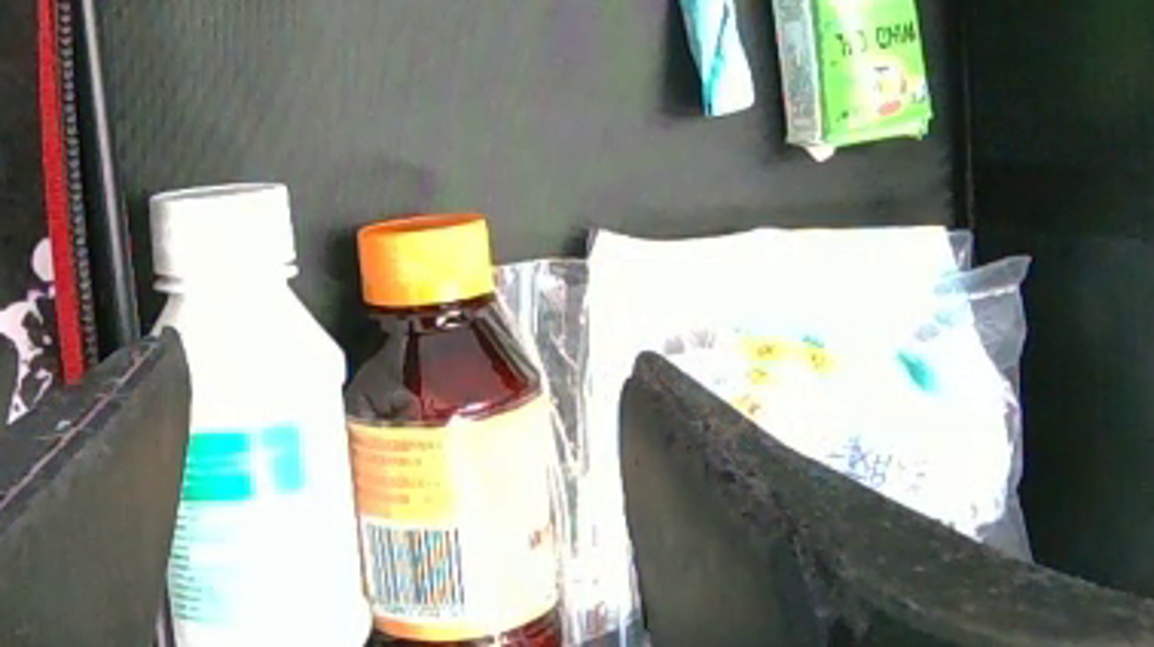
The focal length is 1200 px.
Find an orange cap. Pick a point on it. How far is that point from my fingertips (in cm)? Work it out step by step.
Where the fingertips would meet: at (397, 374), depth ≈ 14.9 cm
Orange cap: at (416, 260), depth ≈ 25.2 cm
Ahead = object depth − fingertip depth = 25.2 − 14.9 = 10.3 cm
Right of the fingertips ≈ 0.3 cm
Down from the fingertips ≈ -1.1 cm
Straight-line distance = √(ahead² + right² + down²) = √(10.3² + 0.3² + (-1.1)²) = 10.4 cm
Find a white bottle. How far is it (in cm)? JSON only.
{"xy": [267, 596], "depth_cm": 23.7}
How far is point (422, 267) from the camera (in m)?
0.253
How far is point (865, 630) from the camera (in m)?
0.068
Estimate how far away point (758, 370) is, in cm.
26.4
